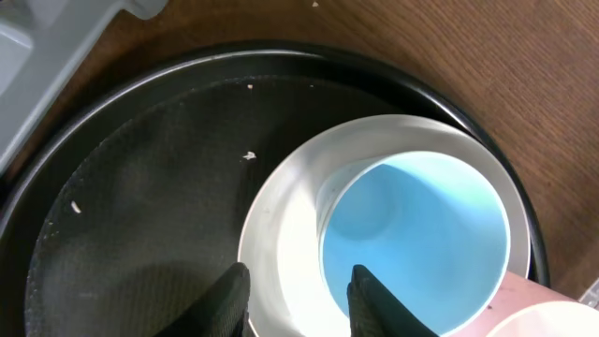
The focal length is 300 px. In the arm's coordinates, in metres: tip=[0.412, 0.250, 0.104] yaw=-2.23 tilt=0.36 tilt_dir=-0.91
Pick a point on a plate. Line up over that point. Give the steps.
Plate: pixel (280, 233)
Going straight down, the gripper lands at: (282, 210)
Offset right in the image ≈ -0.001 m
Offset up in the image ≈ -0.016 m
Image right, in the arm's axes = (cos(yaw), sin(yaw)) = (cos(-2.23), sin(-2.23)) = (-0.612, -0.790)
Image up, in the arm's axes = (-sin(yaw), cos(yaw)) = (0.790, -0.612)
Move = offset right * image right + offset up * image up = -0.001 * (-0.612, -0.790) + (-0.016) * (0.790, -0.612) = (-0.012, 0.011) m
Goal = tip + move = (0.412, 0.250) + (-0.012, 0.011) = (0.400, 0.261) m
Distance to move = sqrt((-0.012)^2 + 0.011^2) = 0.016 m
Lined up before moving (within 0.02 m)? 0.016 < 0.02, so yes
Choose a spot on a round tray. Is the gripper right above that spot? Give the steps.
Round tray: pixel (140, 206)
Going straight down, the gripper lands at: (282, 210)
Offset right in the image ≈ -0.091 m
Offset up in the image ≈ 0.002 m
Image right, in the arm's axes = (cos(yaw), sin(yaw)) = (cos(-2.23), sin(-2.23)) = (-0.612, -0.790)
Image up, in the arm's axes = (-sin(yaw), cos(yaw)) = (0.790, -0.612)
Move = offset right * image right + offset up * image up = -0.091 * (-0.612, -0.790) + 0.002 * (0.790, -0.612) = (0.057, 0.071) m
Goal = tip + move = (0.412, 0.250) + (0.057, 0.071) = (0.469, 0.321) m
Distance to move = sqrt(0.057^2 + 0.071^2) = 0.091 m
Lined up (within 0.02 m)? 0.091 >= 0.02, so no
